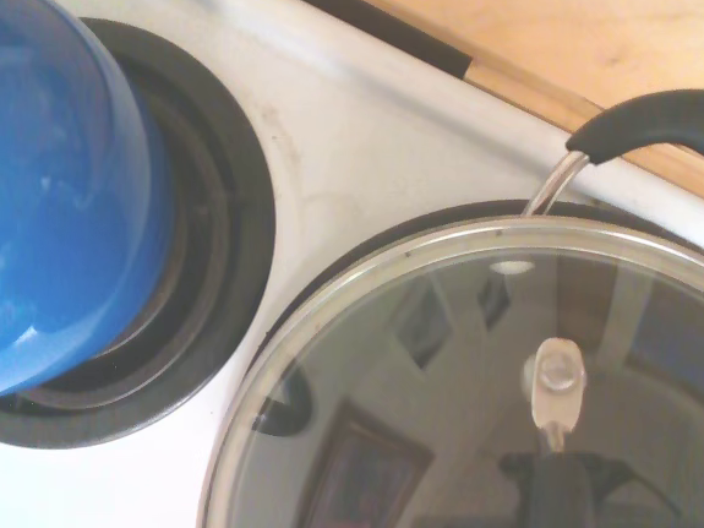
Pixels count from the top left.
> Please verify whether the lens is less than 60 centimeters from the point at 645,154.
yes
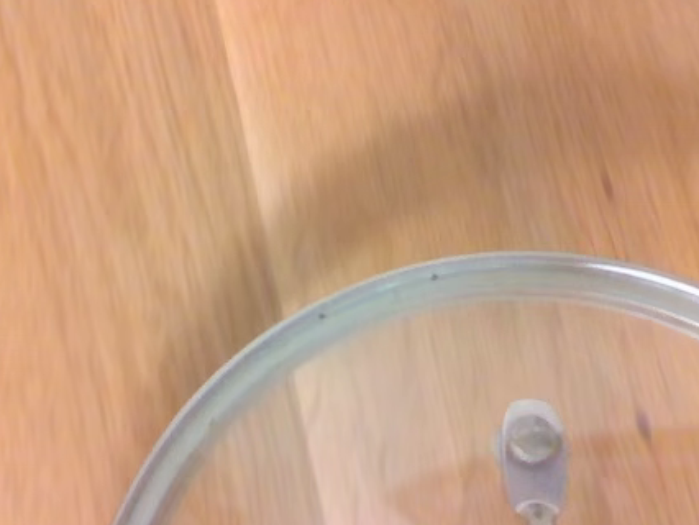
> Please verify whether the lens is less than 43 centimeters from the point at 261,294.
yes
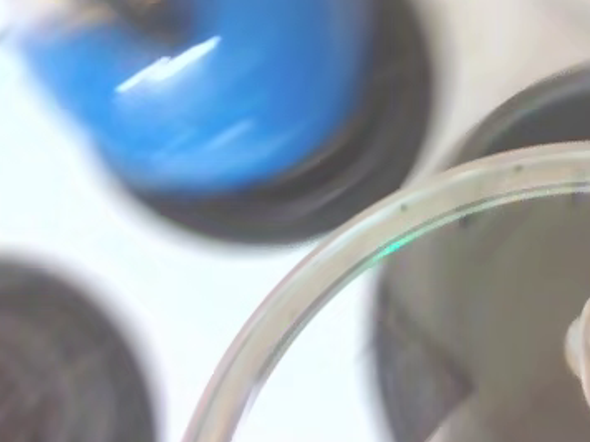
> Please verify whether the lens is less than 30 centimeters from the point at 335,427.
no
